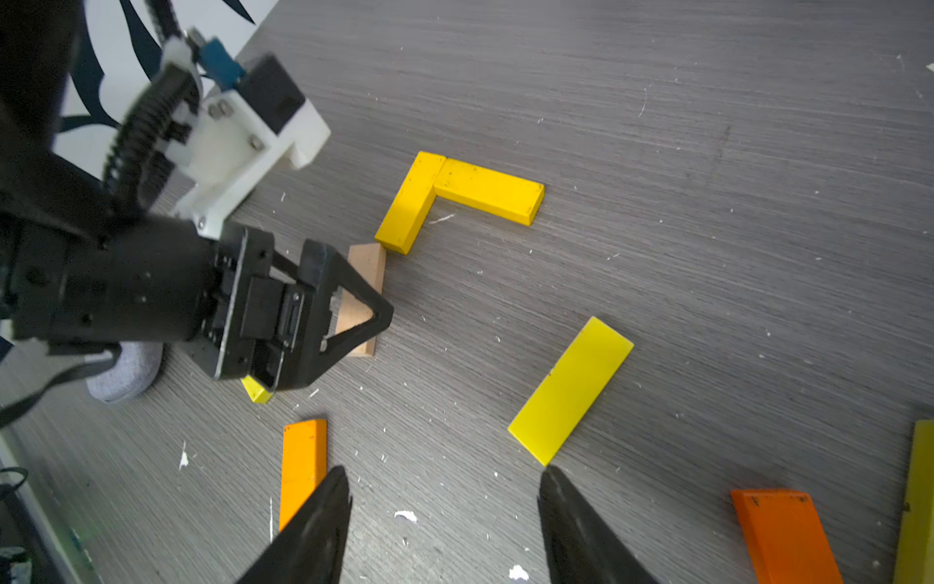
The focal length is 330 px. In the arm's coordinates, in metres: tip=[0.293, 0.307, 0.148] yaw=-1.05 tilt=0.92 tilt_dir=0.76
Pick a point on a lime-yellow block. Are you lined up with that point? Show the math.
Lime-yellow block: at (572, 389)
Where the gripper would land if it went straight down: (511, 465)
Offset right in the picture ≈ 0.042 m
Offset up in the picture ≈ 0.041 m
Picture right, in the arm's axes = (cos(yaw), sin(yaw)) = (cos(-1.05), sin(-1.05)) = (0.498, -0.867)
Picture up, in the arm's axes = (-sin(yaw), cos(yaw)) = (0.867, 0.498)
Move = offset right × picture right + offset up × picture up = 0.042 × (0.498, -0.867) + 0.041 × (0.867, 0.498) = (0.056, -0.016) m
New position = tip + move = (0.293, 0.307) + (0.056, -0.016) = (0.349, 0.291) m
Distance to move = √(0.056² + (-0.016)²) = 0.058 m
Lined up (within 0.02 m)? 0.058 ≥ 0.02, so no
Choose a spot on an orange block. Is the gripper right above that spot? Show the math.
Orange block: at (302, 465)
Where the gripper would land if it went straight down: (511, 465)
Offset right in the picture ≈ -0.147 m
Offset up in the picture ≈ -0.002 m
Picture right, in the arm's axes = (cos(yaw), sin(yaw)) = (cos(-1.05), sin(-1.05)) = (0.498, -0.867)
Picture up, in the arm's axes = (-sin(yaw), cos(yaw)) = (0.867, 0.498)
Move = offset right × picture right + offset up × picture up = -0.147 × (0.498, -0.867) + (-0.002) × (0.867, 0.498) = (-0.075, 0.126) m
New position = tip + move = (0.293, 0.307) + (-0.075, 0.126) = (0.218, 0.433) m
Distance to move = √((-0.075)² + 0.126²) = 0.147 m
Lined up (within 0.02 m)? 0.147 ≥ 0.02, so no
